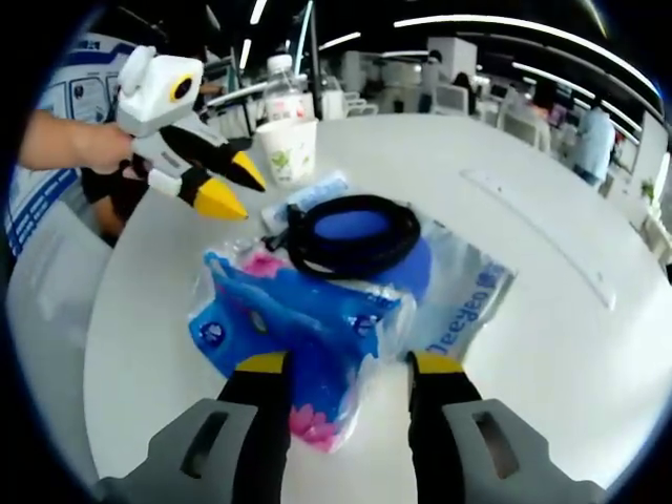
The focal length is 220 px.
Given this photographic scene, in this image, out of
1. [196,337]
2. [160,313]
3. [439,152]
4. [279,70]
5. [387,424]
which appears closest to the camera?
[387,424]

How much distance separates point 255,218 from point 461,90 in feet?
8.516

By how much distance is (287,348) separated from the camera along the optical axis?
110 millimetres

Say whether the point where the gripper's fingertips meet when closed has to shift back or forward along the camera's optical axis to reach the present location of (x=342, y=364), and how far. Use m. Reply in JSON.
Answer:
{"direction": "back", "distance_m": 0.030}

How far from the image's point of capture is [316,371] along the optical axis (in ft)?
0.320

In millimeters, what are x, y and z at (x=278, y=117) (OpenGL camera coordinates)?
(-91, 185, -247)

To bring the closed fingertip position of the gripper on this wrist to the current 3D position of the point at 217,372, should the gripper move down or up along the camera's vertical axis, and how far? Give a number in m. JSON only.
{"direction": "down", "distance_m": 0.021}

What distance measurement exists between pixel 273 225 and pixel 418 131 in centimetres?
44.9

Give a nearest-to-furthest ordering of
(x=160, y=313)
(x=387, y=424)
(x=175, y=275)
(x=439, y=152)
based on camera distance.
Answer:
(x=387, y=424) → (x=160, y=313) → (x=175, y=275) → (x=439, y=152)

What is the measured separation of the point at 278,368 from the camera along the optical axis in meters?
0.087

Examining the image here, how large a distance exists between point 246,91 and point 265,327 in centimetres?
57.5

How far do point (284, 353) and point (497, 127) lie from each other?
140.58 inches

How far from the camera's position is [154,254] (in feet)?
0.646

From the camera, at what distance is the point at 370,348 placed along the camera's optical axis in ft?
0.332

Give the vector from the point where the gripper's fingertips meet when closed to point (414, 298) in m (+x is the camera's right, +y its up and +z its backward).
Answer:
(0.030, 0.029, -0.003)

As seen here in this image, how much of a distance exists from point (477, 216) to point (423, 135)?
31.7cm

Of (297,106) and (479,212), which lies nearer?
(479,212)

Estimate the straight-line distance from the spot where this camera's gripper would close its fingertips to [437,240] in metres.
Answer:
0.099

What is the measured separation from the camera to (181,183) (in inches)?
5.38

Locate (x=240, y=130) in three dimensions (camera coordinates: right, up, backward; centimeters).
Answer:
(-82.8, 97.7, -140.9)

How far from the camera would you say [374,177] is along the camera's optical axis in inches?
10.97

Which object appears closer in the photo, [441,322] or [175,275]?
[441,322]

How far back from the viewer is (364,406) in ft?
0.333

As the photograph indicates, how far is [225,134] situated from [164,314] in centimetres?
179.3

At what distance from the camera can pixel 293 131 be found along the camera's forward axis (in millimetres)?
208

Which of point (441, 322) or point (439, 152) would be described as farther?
point (439, 152)

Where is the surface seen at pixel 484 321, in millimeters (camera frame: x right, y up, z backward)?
(82, -40, -110)
